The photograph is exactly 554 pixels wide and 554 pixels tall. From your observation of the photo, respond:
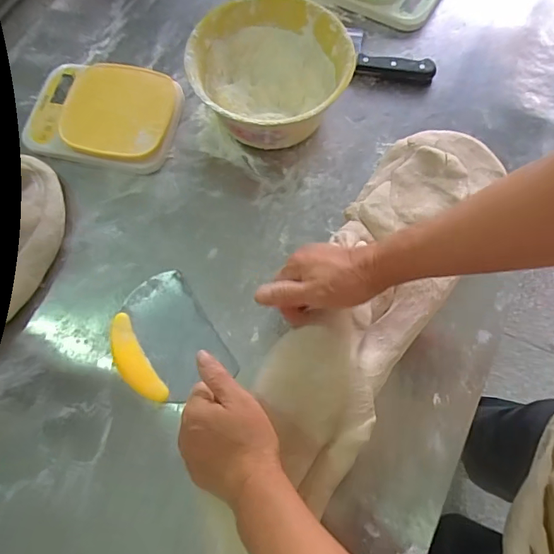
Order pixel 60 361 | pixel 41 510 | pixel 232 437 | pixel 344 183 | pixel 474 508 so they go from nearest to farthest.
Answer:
pixel 232 437 < pixel 41 510 < pixel 60 361 < pixel 344 183 < pixel 474 508

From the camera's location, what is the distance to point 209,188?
609 millimetres

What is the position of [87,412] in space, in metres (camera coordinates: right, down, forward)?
(-0.211, 0.151, 0.513)

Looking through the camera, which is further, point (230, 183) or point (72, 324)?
point (230, 183)

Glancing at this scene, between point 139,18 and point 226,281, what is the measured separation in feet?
1.527

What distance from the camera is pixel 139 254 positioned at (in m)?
0.576

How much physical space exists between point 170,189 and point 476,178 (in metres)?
0.387

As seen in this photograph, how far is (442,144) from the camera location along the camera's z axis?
0.584 m

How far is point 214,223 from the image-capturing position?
1.912 ft

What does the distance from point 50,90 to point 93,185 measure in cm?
16.7

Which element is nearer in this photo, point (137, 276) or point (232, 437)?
point (232, 437)

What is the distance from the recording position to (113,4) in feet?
2.429

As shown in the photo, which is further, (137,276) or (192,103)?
(192,103)

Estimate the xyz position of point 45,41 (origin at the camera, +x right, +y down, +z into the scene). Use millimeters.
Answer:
(-359, -365, 715)

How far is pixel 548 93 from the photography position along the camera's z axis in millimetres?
649

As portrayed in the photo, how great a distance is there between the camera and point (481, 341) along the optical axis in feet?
1.743

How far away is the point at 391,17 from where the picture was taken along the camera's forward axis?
2.285ft

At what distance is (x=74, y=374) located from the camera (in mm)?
533

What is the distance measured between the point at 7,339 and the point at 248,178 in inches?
13.95

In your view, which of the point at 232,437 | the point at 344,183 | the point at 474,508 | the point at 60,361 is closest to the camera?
the point at 232,437

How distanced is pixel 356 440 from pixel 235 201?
32.2 cm

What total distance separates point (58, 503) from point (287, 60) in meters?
0.600

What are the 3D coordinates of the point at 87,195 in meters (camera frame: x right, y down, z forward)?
(-0.248, -0.107, 0.605)
